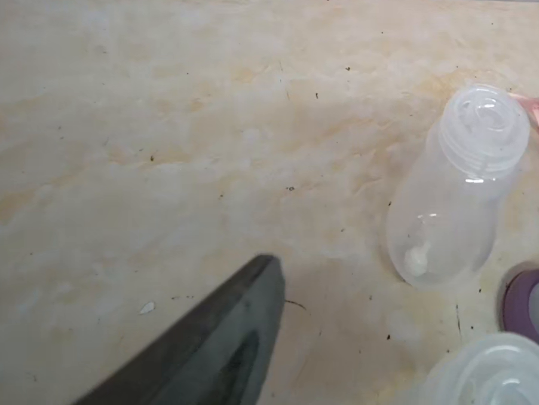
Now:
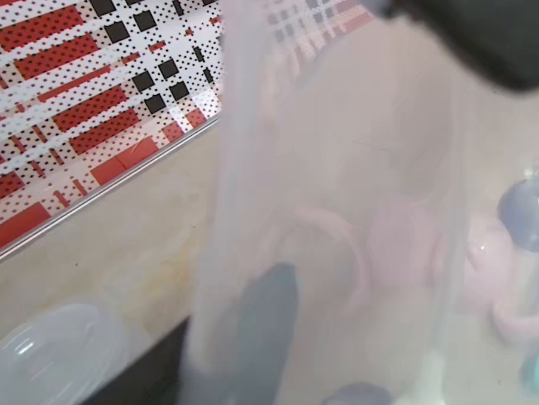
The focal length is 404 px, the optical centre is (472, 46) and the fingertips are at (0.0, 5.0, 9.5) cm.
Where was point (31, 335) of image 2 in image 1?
[486, 97]
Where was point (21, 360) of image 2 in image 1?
[482, 109]
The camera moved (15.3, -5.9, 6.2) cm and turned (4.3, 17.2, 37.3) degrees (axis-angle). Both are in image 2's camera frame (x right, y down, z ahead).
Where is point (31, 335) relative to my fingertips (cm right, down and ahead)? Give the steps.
In image 1: (486, 97)
Lens distortion: small
Without the rotation = (486, 97) rotated by (-4.3, -17.2, -37.3) degrees = (410, 147)
Shift in x = 410 - 31 = 379 px
Pixels from centre = 410 - 472 = -62 px
Depth = (focal length · move right - pixels from centre · move ahead) / shift = (404 · 15.3 - (-62) · 6.2) / 379 = (6181.2 - (-384.4)) / 379 = 6565.6 / 379 = 17.3 cm
Right of the camera ≈ -19.0 cm
Down from the camera ≈ 11.6 cm
Offset = (right, down, depth) - fingertips = (-19.0, 11.6, 17.3) - (0.0, 5.0, 9.5) = (-19.0, 6.6, 7.8) cm
Is that point where the fingertips would close? no
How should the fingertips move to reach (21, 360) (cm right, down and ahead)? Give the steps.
In image 1: (482, 109)
Lens distortion: small
Without the rotation = (482, 109) rotated by (-4.3, -17.2, -37.3) degrees = (414, 160)
Shift in x = 414 - 21 = 393 px
Pixels from centre = 414 - 472 = -58 px
Depth = (focal length · move right - pixels from centre · move ahead) / shift = (404 · 15.3 - (-58) · 6.2) / 393 = (6181.2 - (-359.6)) / 393 = 6540.8 / 393 = 16.6 cm
Right of the camera ≈ -18.6 cm
Down from the camera ≈ 12.1 cm
Offset = (right, down, depth) - fingertips = (-18.6, 12.1, 16.6) - (0.0, 5.0, 9.5) = (-18.6, 7.1, 7.1) cm
Is that point where the fingertips would close? no
